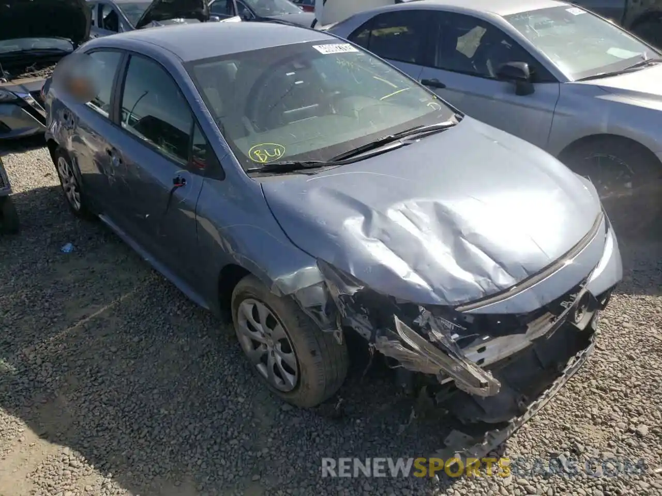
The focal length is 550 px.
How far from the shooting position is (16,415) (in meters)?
2.91

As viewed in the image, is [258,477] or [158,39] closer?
[258,477]

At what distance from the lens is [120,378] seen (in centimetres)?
309

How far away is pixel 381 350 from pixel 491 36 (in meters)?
3.44

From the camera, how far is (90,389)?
3.03m

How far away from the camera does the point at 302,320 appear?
252cm

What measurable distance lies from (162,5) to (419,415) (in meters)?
7.41

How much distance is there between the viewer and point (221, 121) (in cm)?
295

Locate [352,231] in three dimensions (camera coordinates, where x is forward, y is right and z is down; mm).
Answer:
(2439, 97, -72)

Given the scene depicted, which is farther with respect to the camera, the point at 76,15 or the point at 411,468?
the point at 76,15

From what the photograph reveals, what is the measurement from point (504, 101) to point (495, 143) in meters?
1.46

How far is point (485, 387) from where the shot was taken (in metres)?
2.10

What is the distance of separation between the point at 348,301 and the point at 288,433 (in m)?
0.85

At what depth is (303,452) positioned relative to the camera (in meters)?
2.60

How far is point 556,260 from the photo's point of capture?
7.98 ft

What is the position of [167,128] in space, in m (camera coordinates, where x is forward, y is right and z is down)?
(3.22, -0.95, -0.69)

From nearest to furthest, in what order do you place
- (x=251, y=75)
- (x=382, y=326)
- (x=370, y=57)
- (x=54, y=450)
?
(x=382, y=326) < (x=54, y=450) < (x=251, y=75) < (x=370, y=57)

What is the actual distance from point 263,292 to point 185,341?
100 centimetres

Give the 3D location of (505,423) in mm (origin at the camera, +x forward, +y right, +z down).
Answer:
(2406, 757, 764)

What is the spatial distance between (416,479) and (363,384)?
61 centimetres

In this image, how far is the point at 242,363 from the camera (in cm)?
315

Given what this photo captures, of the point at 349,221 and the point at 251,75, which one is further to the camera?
the point at 251,75

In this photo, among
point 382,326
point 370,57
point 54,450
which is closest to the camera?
point 382,326
